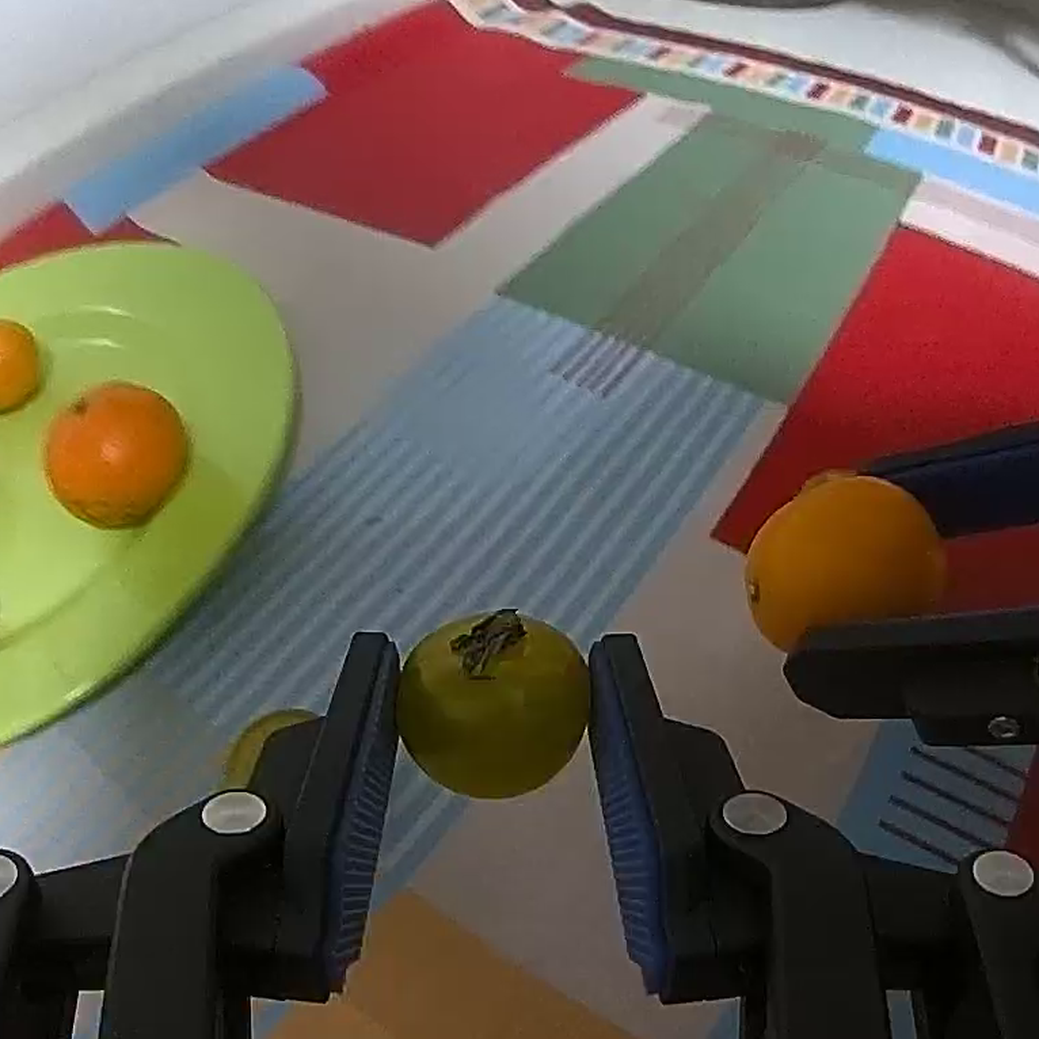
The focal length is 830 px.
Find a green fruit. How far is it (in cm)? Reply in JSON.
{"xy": [498, 691], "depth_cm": 11.0}
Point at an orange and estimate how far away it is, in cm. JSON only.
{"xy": [113, 452], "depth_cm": 20.0}
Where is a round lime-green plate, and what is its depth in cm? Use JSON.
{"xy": [83, 600], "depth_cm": 19.7}
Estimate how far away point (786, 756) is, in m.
0.164
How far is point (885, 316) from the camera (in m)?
0.263
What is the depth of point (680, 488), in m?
0.219
